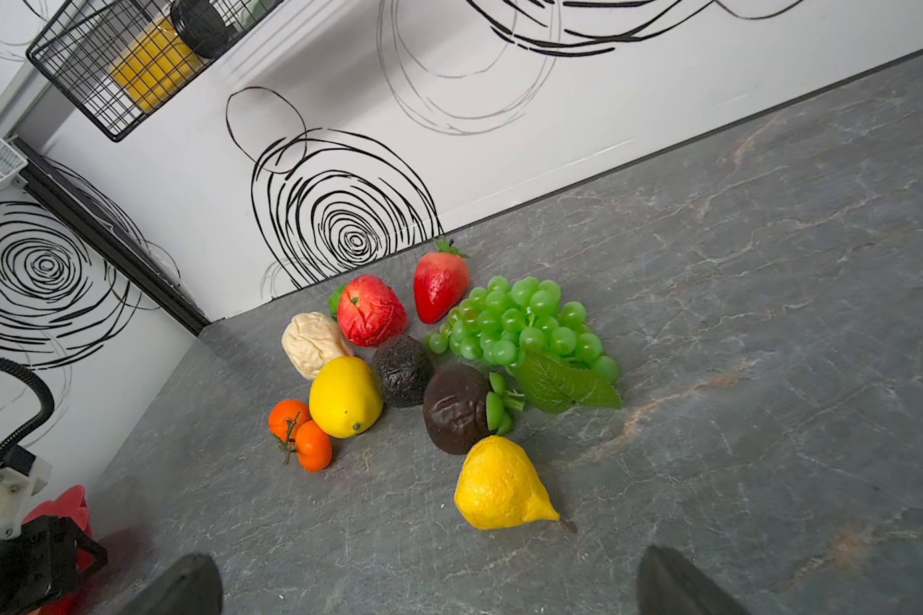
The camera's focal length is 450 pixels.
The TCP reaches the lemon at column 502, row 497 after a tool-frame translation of 1.8 inches right, 4.7 inches down and 5.0 inches forward.
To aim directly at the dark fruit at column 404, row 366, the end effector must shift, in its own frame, down.
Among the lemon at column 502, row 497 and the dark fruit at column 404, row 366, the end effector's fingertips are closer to the lemon.
